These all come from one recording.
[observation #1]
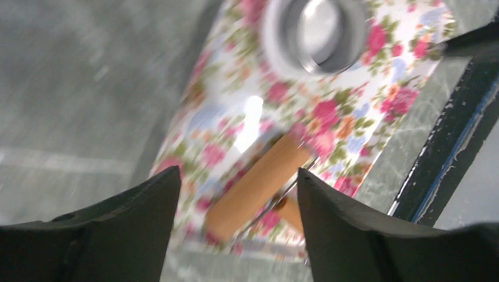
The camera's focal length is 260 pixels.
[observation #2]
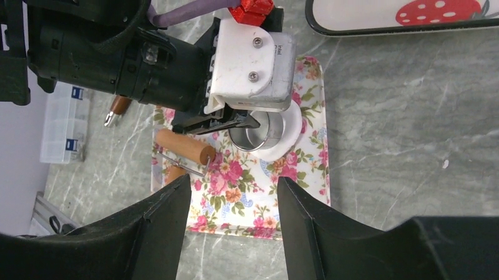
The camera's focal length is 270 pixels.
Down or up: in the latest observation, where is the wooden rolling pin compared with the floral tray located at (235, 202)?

up

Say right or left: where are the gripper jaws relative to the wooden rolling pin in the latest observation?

right

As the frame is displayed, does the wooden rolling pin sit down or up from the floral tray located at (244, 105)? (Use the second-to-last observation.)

down

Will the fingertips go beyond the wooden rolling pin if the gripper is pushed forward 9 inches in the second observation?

Yes.

